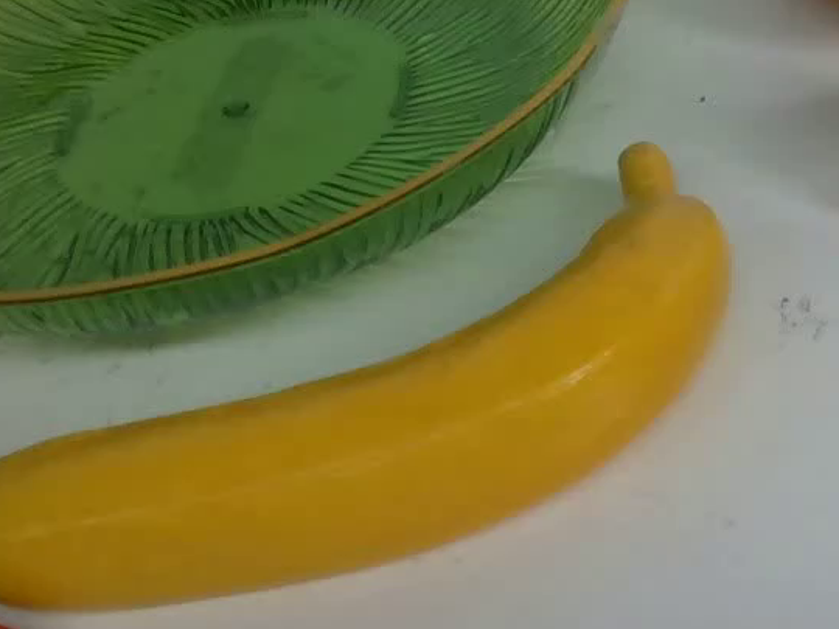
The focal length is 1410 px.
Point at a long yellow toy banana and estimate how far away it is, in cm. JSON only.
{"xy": [342, 455], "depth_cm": 26.6}
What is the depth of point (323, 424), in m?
0.269
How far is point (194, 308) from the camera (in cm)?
32.2
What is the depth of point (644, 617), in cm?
26.6
